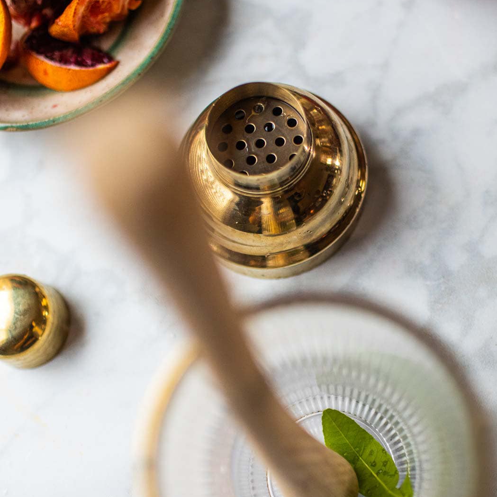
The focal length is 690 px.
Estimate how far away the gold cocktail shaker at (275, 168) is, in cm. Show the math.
Edge pixels: (272, 82), (272, 278)
Physical size: about 12.7 cm
Apparent size = 278 - 82 = 196 px
Distance = focal length * physical size / apparent size = 690 * 12.7 / 196 = 44.7 cm
